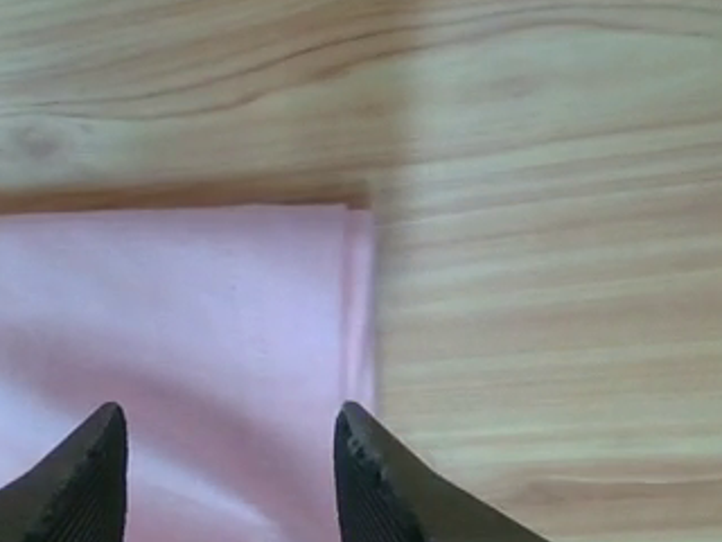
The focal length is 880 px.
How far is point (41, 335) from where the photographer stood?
217 mm

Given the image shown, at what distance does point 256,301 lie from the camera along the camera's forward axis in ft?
0.709

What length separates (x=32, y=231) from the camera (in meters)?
0.207

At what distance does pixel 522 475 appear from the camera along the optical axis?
0.241m

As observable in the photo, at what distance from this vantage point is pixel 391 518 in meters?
0.096

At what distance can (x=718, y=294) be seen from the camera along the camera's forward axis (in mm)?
222

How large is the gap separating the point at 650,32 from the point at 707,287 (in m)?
0.064

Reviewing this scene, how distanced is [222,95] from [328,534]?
0.126 metres

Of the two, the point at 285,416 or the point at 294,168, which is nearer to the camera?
the point at 294,168

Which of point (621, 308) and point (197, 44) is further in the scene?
point (621, 308)

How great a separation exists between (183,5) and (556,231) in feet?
0.328

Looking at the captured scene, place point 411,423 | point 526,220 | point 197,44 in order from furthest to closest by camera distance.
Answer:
point 411,423 > point 526,220 > point 197,44

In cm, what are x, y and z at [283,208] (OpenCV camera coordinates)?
(-1.9, -1.5, 20.8)

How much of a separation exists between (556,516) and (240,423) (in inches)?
3.58

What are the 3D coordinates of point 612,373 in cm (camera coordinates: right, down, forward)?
(6.2, 2.6, 23.0)

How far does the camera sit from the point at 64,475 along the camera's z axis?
10.3 centimetres

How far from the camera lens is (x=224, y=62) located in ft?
0.637

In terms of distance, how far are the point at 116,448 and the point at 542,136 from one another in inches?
4.89

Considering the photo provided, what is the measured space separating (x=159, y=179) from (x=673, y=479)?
0.157m

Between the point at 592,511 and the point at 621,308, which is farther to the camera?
the point at 592,511

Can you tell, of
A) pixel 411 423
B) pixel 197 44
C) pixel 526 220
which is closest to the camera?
pixel 197 44

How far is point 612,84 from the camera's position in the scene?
201mm

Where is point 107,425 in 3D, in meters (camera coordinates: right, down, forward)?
(-0.039, 0.024, 0.129)
